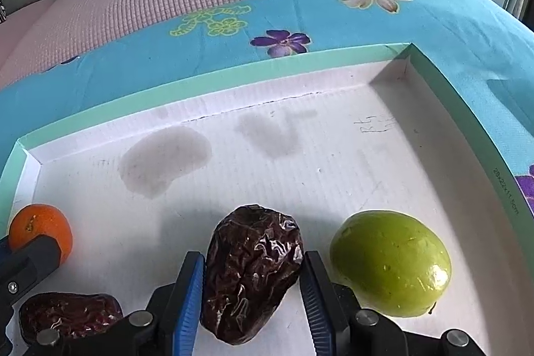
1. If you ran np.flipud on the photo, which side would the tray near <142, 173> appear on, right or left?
left
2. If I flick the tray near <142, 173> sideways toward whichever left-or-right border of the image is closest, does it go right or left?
left
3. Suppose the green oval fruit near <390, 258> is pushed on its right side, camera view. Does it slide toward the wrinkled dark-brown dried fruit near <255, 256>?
yes
